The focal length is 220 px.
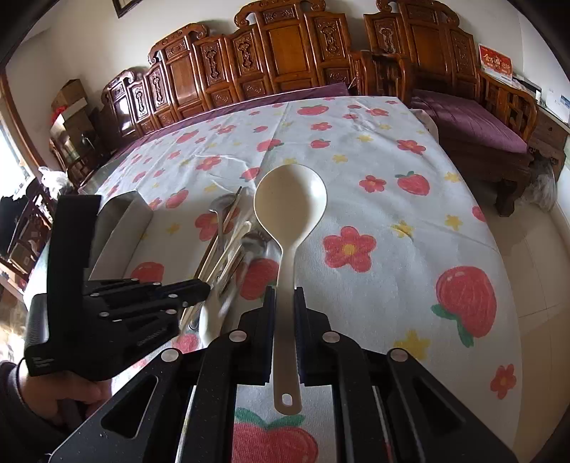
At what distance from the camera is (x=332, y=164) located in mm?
313

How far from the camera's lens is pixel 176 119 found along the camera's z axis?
124.9cm

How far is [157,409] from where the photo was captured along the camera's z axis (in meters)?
0.040

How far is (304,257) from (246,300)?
73 mm

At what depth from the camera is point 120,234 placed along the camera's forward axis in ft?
0.887

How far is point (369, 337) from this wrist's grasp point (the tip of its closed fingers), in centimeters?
8.9

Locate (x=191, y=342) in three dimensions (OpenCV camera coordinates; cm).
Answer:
(-9.3, 10.3, 19.1)

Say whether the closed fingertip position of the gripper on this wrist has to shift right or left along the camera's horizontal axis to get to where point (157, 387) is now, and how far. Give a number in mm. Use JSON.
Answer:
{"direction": "left", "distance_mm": 41}

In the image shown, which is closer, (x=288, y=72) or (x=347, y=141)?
(x=347, y=141)

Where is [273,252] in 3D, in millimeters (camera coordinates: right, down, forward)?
(-12, 13, 237)

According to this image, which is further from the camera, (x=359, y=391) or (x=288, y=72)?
(x=288, y=72)

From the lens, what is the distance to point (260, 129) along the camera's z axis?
0.457 meters

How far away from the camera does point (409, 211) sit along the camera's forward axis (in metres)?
0.230

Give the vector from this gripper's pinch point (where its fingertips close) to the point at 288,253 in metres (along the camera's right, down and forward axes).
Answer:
(0.002, -0.028, 0.012)

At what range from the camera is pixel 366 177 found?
280 mm

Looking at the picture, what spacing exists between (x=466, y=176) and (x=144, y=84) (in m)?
2.039

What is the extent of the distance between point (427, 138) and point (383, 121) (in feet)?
0.343

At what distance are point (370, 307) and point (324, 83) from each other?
1.220m

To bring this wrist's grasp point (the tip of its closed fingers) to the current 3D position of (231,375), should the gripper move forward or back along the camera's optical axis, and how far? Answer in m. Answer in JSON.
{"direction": "back", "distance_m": 0.069}

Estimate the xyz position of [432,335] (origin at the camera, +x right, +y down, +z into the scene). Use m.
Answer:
(0.129, 0.082, 0.145)

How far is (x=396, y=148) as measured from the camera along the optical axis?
31.1cm

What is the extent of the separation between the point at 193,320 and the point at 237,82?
4.374 ft

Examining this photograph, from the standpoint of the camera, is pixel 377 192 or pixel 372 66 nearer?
pixel 377 192

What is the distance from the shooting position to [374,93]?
1.800ft

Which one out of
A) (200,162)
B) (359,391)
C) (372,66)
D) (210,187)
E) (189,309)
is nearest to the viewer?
(359,391)

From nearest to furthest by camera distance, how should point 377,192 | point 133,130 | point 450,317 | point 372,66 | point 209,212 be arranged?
point 450,317, point 377,192, point 209,212, point 372,66, point 133,130

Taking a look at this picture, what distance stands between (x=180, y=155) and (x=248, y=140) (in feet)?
0.648
